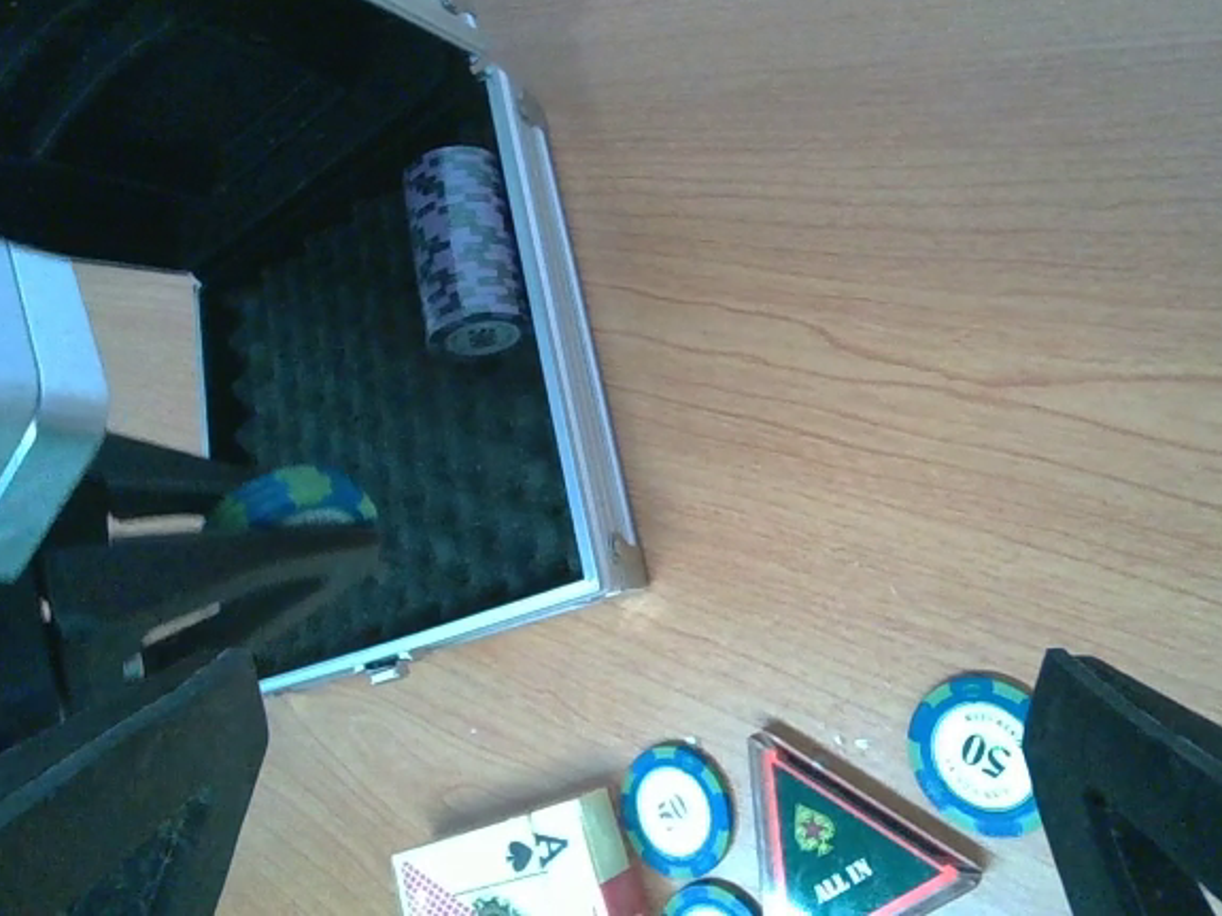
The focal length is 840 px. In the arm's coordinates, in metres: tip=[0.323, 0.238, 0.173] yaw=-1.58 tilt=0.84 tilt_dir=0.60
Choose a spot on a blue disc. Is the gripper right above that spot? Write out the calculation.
Blue disc: at (965, 730)
Where the gripper would land: (964, 633)
Error right in the image ~ -0.001 m
Error up in the image ~ -0.025 m
Image right, in the arm's axes = (cos(yaw), sin(yaw)) = (cos(-1.58), sin(-1.58)) = (-0.009, -1.000)
Image up, in the arm's axes = (-sin(yaw), cos(yaw)) = (1.000, -0.009)
Move = error right * image right + error up * image up = -0.001 * (-0.009, -1.000) + (-0.025) * (1.000, -0.009) = (-0.025, 0.001) m
New position = tip + move = (0.323, 0.238) + (-0.025, 0.001) = (0.298, 0.239) m
Length of the move = sqrt((-0.025)**2 + 0.001**2) = 0.025 m
Lined up (within 0.02 m)? 0.025 >= 0.02, so no
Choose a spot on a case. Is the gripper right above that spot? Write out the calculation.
Case: at (211, 77)
Where the gripper would land: (964, 633)
Error right in the image ~ -0.242 m
Error up in the image ~ 0.201 m
Image right, in the arm's axes = (cos(yaw), sin(yaw)) = (cos(-1.58), sin(-1.58)) = (-0.009, -1.000)
Image up, in the arm's axes = (-sin(yaw), cos(yaw)) = (1.000, -0.009)
Move = error right * image right + error up * image up = -0.242 * (-0.009, -1.000) + 0.201 * (1.000, -0.009) = (0.203, 0.240) m
New position = tip + move = (0.323, 0.238) + (0.203, 0.240) = (0.526, 0.478) m
Length of the move = sqrt(0.203**2 + 0.240**2) = 0.314 m
Lined up (within 0.02 m)? 0.314 >= 0.02, so no
